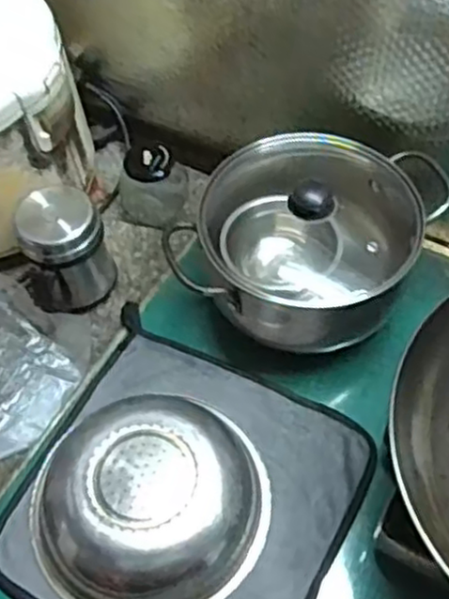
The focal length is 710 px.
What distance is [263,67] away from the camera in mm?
808

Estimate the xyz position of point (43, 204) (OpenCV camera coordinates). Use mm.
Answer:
(-185, -98, 751)

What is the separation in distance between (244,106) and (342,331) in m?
0.314

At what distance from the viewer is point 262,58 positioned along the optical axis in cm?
79.9

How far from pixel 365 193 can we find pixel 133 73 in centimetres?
36.2

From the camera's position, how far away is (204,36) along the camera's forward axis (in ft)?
2.711

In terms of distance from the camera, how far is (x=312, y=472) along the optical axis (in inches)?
26.90

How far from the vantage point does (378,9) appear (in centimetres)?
67.4

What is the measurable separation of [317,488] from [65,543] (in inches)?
9.31

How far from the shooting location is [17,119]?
28.72 inches

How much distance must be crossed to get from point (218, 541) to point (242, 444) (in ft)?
0.329

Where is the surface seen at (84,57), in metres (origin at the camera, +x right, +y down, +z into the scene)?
(-0.177, -0.307, 0.929)

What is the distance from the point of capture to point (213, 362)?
2.525ft

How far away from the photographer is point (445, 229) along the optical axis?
2.802 ft

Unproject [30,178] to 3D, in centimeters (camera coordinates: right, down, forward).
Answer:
(-20.6, -12.9, 78.0)

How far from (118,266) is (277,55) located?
11.97 inches

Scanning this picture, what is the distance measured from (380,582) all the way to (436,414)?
6.52 inches

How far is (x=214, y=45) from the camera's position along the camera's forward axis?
830mm
